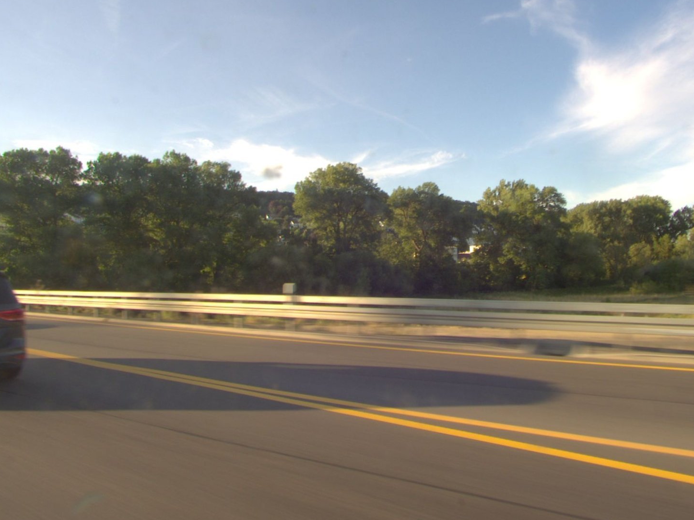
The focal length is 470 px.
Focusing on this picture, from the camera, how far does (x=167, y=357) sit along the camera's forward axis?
29.1ft

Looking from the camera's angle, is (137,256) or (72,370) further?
(137,256)

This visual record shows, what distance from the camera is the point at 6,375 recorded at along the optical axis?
695cm

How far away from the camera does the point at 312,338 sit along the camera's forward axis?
36.6 ft

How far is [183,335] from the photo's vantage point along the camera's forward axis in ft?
40.4

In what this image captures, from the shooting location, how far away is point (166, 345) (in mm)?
10432

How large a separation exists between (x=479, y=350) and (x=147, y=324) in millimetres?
10428

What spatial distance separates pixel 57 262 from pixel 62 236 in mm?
4265

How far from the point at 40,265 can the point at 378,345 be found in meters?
84.8

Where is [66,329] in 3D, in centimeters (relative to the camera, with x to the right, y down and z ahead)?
(-782, 188, 1395)

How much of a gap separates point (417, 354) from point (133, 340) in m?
6.60

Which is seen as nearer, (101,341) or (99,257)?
(101,341)

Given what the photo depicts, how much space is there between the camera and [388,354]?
349 inches

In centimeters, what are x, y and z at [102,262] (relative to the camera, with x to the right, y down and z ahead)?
(-4031, 47, 8211)

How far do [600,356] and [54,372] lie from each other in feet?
29.3

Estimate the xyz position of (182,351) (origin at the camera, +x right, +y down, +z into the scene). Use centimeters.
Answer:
(-321, 174, 954)

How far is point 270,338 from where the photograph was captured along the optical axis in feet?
37.3

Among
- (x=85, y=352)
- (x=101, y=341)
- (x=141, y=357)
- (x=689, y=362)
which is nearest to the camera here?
(x=689, y=362)

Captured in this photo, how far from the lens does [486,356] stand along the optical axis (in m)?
8.59

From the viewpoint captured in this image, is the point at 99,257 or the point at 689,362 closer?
the point at 689,362

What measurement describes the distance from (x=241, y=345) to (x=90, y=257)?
8111 centimetres

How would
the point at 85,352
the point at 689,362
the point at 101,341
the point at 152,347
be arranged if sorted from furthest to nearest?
the point at 101,341, the point at 152,347, the point at 85,352, the point at 689,362

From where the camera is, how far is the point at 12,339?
6296mm
